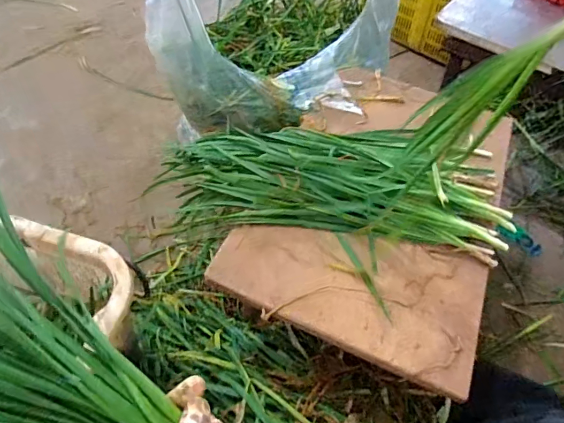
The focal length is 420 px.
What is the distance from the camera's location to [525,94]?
1320 mm

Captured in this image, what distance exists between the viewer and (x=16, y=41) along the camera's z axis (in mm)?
1369

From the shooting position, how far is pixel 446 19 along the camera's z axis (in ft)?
2.902

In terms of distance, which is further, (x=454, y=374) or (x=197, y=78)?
(x=197, y=78)

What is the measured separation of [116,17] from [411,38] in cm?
103.8

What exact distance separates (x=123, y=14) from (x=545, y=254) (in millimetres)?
1524

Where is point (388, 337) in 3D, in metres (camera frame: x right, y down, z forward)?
(0.130, 0.153, 0.514)

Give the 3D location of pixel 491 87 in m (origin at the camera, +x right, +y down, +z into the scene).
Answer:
(0.173, -0.102, 0.348)

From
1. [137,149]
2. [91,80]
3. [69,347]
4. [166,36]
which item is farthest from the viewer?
[91,80]

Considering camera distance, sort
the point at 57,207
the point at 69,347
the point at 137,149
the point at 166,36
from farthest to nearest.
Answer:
the point at 137,149, the point at 57,207, the point at 166,36, the point at 69,347

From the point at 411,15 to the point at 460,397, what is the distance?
130.2 centimetres

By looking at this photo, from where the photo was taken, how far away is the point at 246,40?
0.991 m

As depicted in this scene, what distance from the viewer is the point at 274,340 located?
2.181ft

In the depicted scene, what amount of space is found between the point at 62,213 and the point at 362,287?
0.776m

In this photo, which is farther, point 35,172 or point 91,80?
point 91,80

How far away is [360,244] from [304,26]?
2.246ft

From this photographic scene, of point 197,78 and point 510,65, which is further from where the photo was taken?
point 197,78

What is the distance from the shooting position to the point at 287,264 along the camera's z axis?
56.8 centimetres

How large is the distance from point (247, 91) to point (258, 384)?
20.25 inches

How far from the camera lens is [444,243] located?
59.4 cm

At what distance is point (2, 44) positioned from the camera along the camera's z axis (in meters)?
1.360

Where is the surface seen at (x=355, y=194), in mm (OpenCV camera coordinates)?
(104, -25, 598)

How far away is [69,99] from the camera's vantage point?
1.236m
